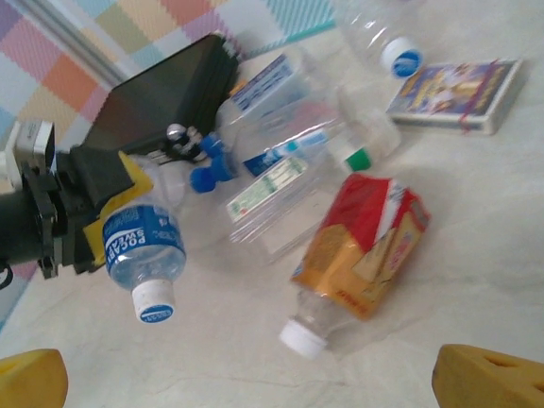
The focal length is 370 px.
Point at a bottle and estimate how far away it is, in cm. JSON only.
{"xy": [145, 255], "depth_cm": 27.5}
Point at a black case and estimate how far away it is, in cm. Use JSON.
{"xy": [183, 90], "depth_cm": 50.5}
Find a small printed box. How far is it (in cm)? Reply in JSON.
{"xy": [467, 96], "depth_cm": 28.8}
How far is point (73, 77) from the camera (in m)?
0.775
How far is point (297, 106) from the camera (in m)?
0.367
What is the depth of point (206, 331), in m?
0.354
